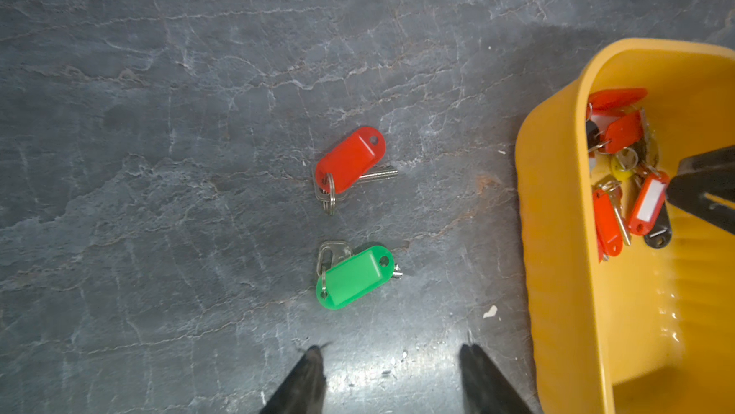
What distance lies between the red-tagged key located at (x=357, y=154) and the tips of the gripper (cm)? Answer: 11 centimeters
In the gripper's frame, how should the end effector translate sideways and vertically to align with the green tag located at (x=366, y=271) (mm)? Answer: left by 16 millimeters, down by 25 millimeters
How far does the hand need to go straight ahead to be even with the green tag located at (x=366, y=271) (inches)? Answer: 3 inches
